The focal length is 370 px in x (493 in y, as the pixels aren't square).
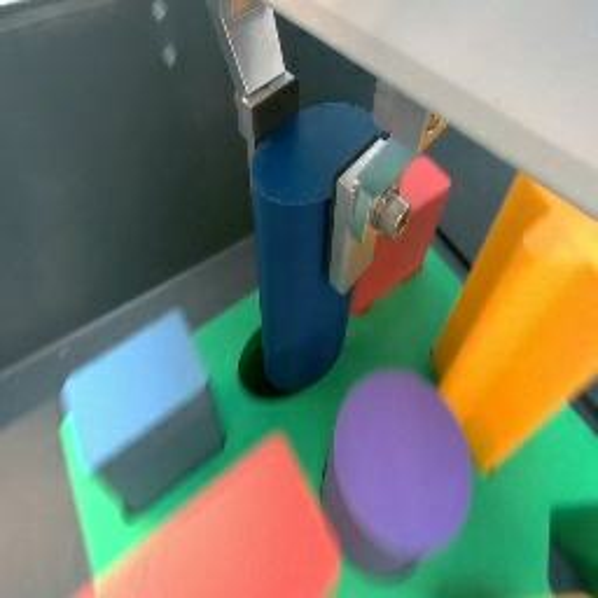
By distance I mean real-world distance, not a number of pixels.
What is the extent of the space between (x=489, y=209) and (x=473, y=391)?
171 mm

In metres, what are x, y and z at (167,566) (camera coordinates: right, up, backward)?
(-0.024, -0.038, -0.068)

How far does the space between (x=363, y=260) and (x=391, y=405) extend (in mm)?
43

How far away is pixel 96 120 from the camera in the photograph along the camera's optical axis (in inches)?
8.75

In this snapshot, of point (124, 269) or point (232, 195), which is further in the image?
point (232, 195)

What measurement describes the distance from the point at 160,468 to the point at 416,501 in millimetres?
104

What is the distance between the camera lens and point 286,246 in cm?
12.6

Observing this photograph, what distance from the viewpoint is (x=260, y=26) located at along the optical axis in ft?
0.397

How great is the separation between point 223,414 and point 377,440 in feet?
0.286

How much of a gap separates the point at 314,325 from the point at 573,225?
0.313 ft

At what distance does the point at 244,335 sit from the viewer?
0.211 meters

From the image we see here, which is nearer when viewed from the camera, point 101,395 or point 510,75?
point 510,75

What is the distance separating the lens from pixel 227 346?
0.207 m

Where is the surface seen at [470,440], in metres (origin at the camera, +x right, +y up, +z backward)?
(0.089, -0.053, -0.181)

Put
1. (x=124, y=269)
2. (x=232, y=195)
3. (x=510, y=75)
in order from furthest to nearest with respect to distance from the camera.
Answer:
(x=232, y=195) → (x=124, y=269) → (x=510, y=75)

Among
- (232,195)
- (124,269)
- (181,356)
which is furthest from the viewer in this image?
(232,195)

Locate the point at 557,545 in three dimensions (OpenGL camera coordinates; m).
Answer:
(0.153, -0.107, -0.208)

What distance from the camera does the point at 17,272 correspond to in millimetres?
231

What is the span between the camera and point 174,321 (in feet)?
0.504

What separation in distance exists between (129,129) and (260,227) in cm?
15.3

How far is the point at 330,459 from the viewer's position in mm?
142

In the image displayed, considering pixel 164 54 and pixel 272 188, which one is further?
pixel 164 54

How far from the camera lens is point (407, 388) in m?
0.142
